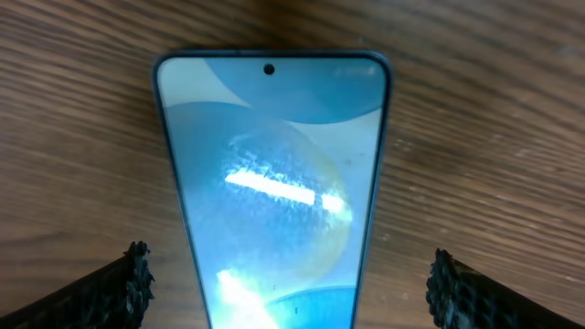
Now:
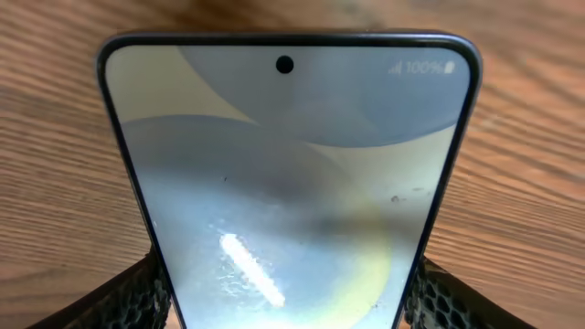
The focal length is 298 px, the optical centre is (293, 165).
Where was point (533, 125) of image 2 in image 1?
out of view
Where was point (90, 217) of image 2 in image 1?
[96, 174]
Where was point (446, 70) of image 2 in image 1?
moved
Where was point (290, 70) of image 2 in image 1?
moved
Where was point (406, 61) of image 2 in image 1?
moved
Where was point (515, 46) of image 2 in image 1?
out of view
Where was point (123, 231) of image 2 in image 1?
[132, 192]
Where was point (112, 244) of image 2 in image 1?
[121, 207]
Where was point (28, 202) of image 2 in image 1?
[32, 154]
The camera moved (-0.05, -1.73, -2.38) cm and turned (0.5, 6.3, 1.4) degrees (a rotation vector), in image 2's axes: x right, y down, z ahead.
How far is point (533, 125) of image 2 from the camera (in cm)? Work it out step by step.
In image 1: out of view, so can't triangulate
Depth ≈ 13.1 cm
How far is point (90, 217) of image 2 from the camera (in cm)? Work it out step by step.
In image 1: (96, 174)
Lens distortion: small
Corrected for the turn = (96, 174) rotated by (-0.5, -6.3, -1.4) degrees = (45, 183)
Disparity in x = 45 - 90 = -45 px
Pixels from centre = 45 - 293 = -248 px
Depth = (focal length * move right - pixels from centre * move ahead) / disparity = (298 * (-0.05) - (-248) * (-2.38)) / (-45) = (-14.9 - 590.24) / (-45) = -605.14 / (-45) = 13.4 cm
